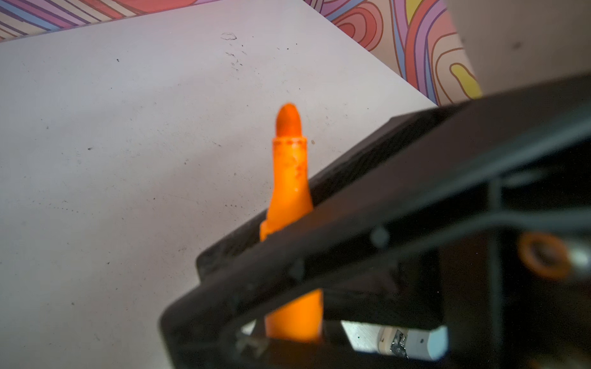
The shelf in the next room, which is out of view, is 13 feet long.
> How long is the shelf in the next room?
The shelf in the next room is 13 feet long.
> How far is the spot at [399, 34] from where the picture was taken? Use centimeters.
~50.5 cm
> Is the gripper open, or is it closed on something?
The gripper is closed on an orange marker.
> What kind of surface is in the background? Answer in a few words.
A plain white surface
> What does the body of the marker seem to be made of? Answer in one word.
Plastic
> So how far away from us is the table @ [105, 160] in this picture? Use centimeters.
~25.8 cm
